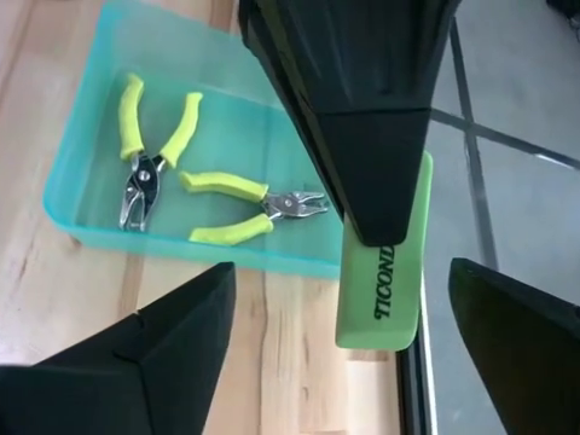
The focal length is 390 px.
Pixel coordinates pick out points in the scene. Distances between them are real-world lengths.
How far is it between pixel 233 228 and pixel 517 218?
1.846 m

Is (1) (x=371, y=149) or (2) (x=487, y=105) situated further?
(2) (x=487, y=105)

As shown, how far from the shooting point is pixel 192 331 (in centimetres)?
7.8

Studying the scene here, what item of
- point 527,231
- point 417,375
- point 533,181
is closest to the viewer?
point 417,375

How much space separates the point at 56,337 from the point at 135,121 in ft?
0.554

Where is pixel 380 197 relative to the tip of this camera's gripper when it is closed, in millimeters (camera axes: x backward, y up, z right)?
(11, 23, 6)

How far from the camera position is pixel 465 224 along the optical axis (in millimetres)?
1647

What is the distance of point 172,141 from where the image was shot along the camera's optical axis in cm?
32.7

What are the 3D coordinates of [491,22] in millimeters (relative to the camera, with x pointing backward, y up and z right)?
(-2281, 1174, 1212)

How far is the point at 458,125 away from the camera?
6.060 ft

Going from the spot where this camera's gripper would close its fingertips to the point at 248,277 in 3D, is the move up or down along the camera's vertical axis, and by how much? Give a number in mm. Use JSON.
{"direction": "down", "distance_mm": 32}

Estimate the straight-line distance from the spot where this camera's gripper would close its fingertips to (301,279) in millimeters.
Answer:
246

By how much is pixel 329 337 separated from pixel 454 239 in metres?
1.409

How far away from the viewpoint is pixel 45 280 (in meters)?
0.280

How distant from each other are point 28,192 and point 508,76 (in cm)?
247.9

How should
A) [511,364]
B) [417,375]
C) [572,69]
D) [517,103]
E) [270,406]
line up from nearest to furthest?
[511,364] → [270,406] → [417,375] → [517,103] → [572,69]

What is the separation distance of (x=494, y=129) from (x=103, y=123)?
204.2 cm

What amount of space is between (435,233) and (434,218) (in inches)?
2.68

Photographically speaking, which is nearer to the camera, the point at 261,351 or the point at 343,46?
the point at 343,46

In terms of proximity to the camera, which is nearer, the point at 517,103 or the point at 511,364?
the point at 511,364

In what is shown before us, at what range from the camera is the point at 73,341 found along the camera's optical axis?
0.275 meters

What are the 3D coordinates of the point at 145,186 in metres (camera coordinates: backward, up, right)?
(-0.311, 0.024, -0.111)

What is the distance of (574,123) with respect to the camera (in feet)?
7.444

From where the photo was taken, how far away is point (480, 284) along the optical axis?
0.094 meters

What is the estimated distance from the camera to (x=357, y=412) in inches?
13.01

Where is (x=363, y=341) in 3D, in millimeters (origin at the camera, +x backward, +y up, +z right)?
(-109, -35, 21)

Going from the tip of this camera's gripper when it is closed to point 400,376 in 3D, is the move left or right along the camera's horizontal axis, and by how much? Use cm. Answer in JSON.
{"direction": "right", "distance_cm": 8.5}
